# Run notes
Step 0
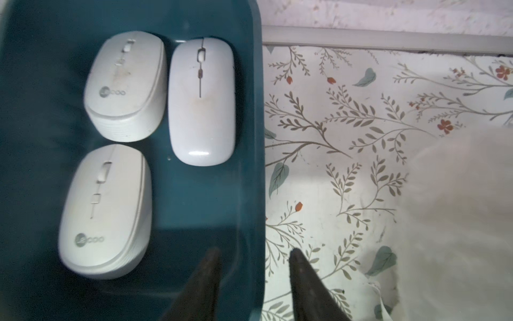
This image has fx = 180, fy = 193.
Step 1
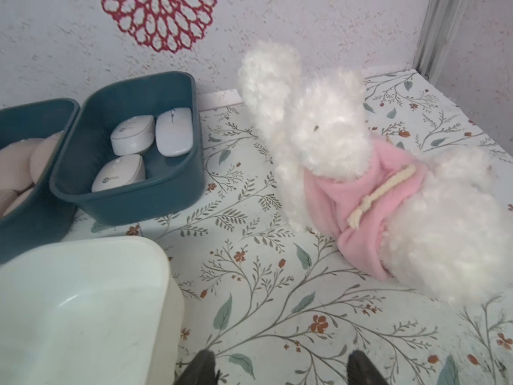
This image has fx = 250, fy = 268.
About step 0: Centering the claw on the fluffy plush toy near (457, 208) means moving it 7.6 centimeters right and 4.2 centimeters up.
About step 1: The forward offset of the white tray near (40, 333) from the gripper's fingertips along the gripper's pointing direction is 11.4 centimeters.
